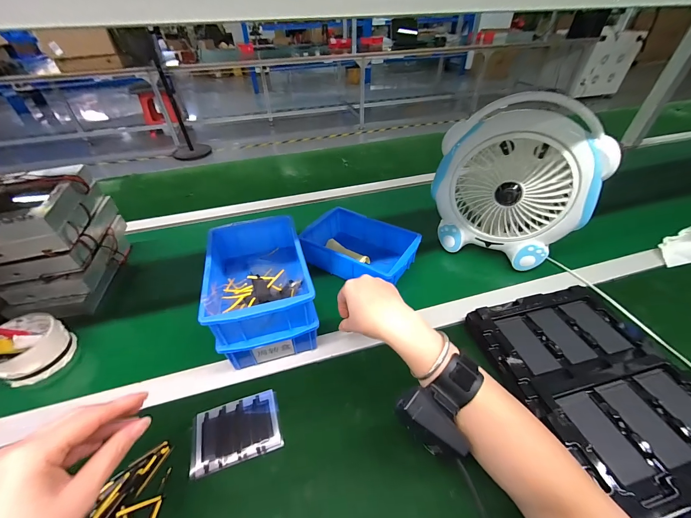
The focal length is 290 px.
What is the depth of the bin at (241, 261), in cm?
42.7
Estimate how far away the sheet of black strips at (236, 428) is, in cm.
35.1
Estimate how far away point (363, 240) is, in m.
0.54
